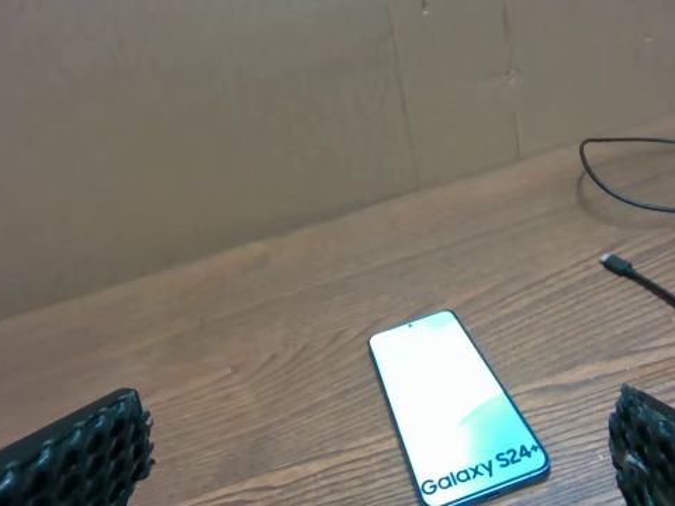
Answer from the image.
Let me know the depth of the surface at [349, 167]. Tell me briefly.
Around 617 millimetres.

From where the camera stands, is the brown cardboard wall at [267, 114] or the surface at [224, 432] closer? Tell me briefly.
The surface at [224, 432] is closer.

I wonder if the surface at [232, 58] is further away from the camera than the surface at [175, 430]. Answer yes or no.
Yes

Tell me the distance between the camera and the surface at [390, 356]. Tell me briefly.
Looks like 349 millimetres.

